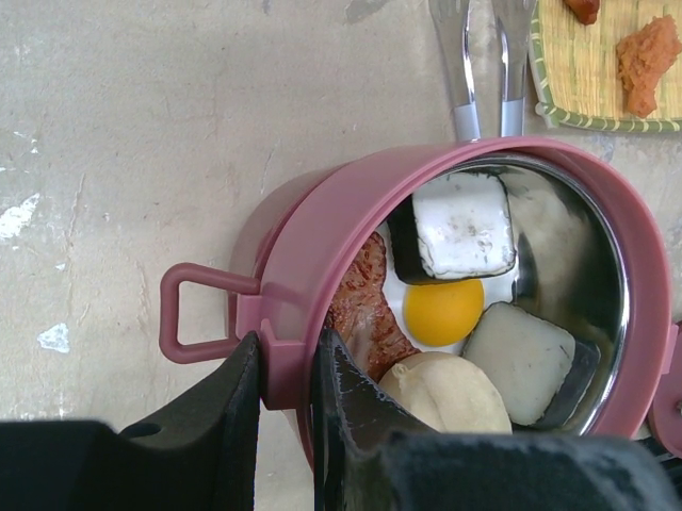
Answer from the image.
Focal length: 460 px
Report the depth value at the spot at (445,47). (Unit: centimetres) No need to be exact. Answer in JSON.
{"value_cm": 31}
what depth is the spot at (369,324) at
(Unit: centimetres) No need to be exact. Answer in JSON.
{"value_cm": 18}
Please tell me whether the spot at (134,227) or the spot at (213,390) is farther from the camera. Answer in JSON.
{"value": "spot at (134,227)"}
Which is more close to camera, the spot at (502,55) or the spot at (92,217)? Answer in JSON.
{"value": "spot at (92,217)"}
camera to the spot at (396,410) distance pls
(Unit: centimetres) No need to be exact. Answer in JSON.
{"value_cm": 8}
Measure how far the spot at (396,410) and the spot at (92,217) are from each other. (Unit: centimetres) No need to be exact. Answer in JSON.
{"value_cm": 23}
